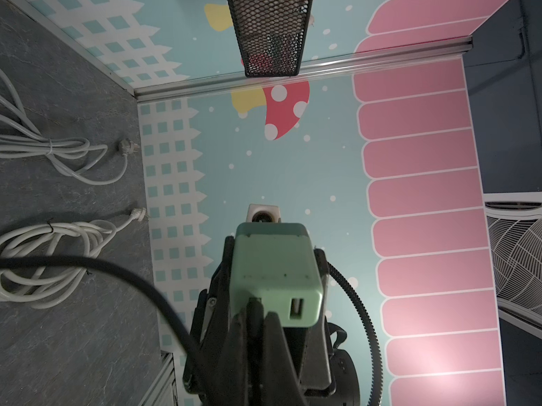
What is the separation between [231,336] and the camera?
79 millimetres

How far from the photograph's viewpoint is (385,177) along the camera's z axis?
68.5cm

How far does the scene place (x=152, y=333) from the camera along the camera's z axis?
59.4 centimetres

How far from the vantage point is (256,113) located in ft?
2.280

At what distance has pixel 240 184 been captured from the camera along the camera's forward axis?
0.692m

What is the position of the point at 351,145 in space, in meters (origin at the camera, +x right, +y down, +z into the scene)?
(0.228, -0.157, 0.689)

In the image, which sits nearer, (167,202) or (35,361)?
(35,361)

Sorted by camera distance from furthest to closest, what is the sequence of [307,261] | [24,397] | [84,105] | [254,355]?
1. [84,105]
2. [24,397]
3. [307,261]
4. [254,355]

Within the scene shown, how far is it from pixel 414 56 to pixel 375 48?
112 millimetres

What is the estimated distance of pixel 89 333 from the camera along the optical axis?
1.295 feet

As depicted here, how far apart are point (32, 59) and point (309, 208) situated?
2.094ft

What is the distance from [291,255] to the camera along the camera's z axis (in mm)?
113

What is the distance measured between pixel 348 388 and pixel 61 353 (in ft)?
1.350

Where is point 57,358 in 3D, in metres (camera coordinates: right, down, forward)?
(-0.320, 0.218, 0.332)

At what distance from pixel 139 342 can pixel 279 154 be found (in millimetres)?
574

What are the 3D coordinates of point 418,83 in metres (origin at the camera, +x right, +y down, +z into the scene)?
(0.412, -0.316, 0.688)

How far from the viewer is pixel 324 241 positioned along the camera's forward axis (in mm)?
685

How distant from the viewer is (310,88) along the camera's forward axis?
69.5 centimetres

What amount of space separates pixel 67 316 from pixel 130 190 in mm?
286

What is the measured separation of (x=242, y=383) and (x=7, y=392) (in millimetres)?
410

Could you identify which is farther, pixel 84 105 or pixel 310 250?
pixel 84 105

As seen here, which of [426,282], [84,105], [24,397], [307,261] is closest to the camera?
[307,261]

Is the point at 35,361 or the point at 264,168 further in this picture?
the point at 264,168
